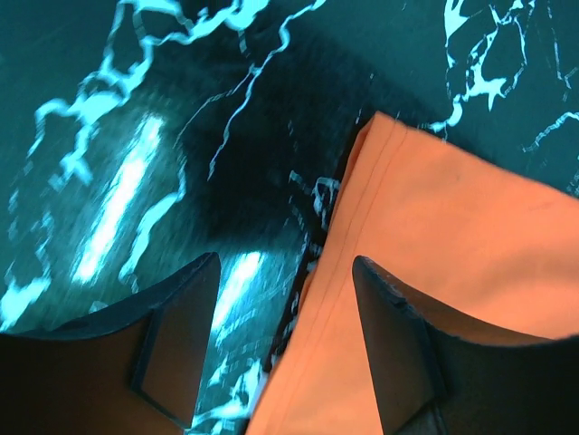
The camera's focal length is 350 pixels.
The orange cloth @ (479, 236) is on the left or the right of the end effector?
right
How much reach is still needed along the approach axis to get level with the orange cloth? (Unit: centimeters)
3.1 cm
